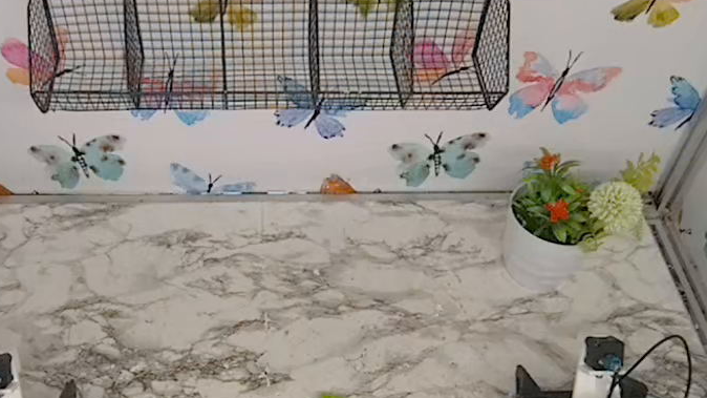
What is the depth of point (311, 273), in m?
1.146
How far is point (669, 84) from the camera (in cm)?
112.0
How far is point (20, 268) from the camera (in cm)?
115.0
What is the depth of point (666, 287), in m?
1.138
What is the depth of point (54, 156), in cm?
121.9
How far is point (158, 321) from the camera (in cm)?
108.3
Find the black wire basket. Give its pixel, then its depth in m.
(362, 17), 1.004 m
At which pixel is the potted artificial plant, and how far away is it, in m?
(554, 217), 1.004 m
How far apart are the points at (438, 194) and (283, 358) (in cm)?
41.5
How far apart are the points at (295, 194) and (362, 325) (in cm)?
28.5
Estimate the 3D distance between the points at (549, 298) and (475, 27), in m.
0.392
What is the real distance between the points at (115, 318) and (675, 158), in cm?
87.1
